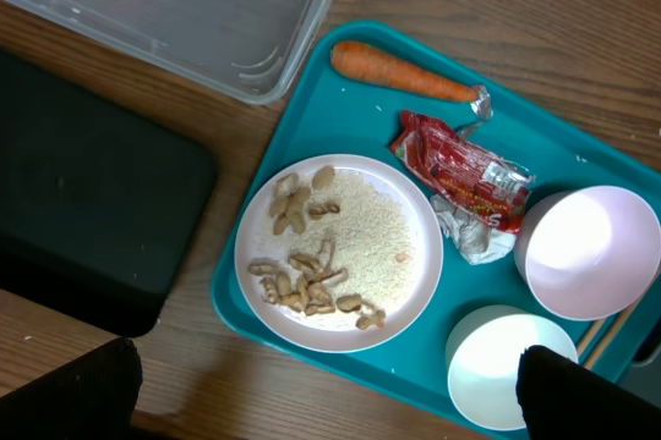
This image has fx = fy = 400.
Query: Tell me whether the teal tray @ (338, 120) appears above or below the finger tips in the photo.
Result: Above
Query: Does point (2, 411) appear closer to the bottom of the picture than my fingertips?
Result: Yes
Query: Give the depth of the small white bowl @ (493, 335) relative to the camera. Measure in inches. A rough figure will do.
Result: ~15 in
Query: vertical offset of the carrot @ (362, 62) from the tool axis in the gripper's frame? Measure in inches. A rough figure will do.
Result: Up: 2 in
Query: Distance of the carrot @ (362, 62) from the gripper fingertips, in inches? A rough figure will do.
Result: ~11 in
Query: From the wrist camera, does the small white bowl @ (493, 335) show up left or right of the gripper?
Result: Right
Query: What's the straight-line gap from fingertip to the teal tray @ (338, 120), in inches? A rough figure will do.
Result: ~11 in
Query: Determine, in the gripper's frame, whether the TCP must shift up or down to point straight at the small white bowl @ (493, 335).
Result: Down
